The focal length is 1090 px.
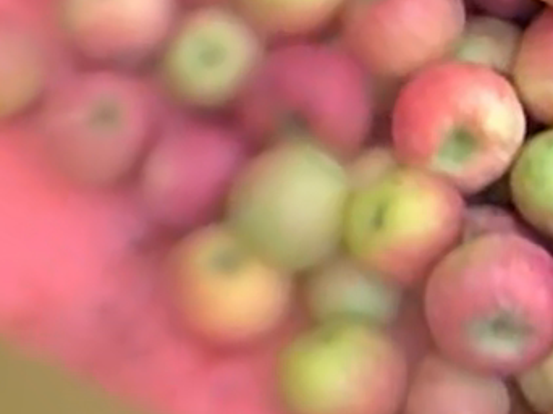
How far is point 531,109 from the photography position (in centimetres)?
65.5

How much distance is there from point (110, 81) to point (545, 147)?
0.274m

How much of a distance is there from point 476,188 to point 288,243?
0.115 m

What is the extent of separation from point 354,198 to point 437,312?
84mm

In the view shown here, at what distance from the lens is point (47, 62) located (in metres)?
0.702

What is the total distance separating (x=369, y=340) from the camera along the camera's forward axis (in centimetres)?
61.5

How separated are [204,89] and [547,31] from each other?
0.713 ft

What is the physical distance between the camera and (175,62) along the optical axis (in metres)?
0.720

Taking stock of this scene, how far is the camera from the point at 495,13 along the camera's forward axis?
0.704 meters

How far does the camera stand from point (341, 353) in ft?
1.986

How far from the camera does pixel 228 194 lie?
660 mm

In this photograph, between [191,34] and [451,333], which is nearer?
[451,333]

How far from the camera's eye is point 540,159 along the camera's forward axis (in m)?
0.628

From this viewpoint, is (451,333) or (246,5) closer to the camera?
(451,333)

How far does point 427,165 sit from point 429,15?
0.309 feet

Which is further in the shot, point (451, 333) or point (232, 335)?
point (232, 335)

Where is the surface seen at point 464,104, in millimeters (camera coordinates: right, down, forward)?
(107, -58, 628)

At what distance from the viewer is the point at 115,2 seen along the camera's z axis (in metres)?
0.707

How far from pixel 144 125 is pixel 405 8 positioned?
0.177 metres

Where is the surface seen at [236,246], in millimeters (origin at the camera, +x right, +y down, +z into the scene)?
(-24, 24, 658)

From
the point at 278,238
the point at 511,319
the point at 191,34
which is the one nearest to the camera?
the point at 511,319

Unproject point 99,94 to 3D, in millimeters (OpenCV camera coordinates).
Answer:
(-115, -73, 702)

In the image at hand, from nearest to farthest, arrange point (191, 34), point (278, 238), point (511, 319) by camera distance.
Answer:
point (511, 319) → point (278, 238) → point (191, 34)
